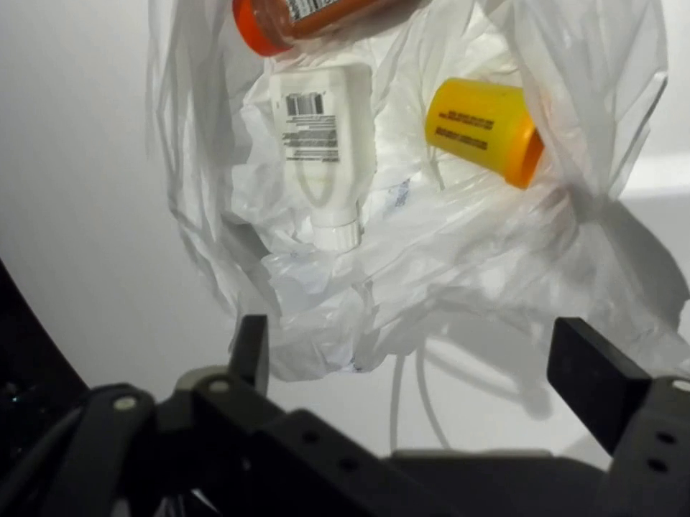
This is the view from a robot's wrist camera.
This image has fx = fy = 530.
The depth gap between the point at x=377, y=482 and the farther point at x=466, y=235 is 9 inches.
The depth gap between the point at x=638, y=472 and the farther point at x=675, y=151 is 7 inches.
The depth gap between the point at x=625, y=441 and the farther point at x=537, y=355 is 10 inches.
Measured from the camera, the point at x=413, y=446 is 17 inches away.
